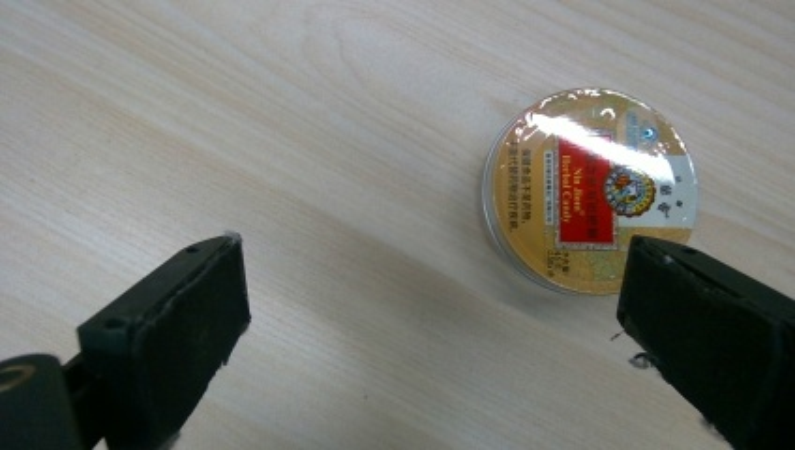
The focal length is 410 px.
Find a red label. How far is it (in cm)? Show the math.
Position in the image: (585, 225)
Opposite edges: (585, 149), (585, 242)
Size in pixels = 242 - 149 = 93 px
Actual size ≈ 3.1 cm
Distance = focal length × actual size / size in pixels = 410 × 3.1 / 93 = 13.7 cm
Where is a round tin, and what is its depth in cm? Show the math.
Position in the image: (589, 175)
Opposite edges: (502, 253), (670, 127)
Size in pixels = √((670 - 502)² + (253 - 127)²) = 210 px
Actual size ≈ 7.1 cm
Distance = focal length × actual size / size in pixels = 410 × 7.1 / 210 = 13.9 cm
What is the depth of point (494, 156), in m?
0.136
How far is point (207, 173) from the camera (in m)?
0.157
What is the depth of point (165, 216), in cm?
15.6
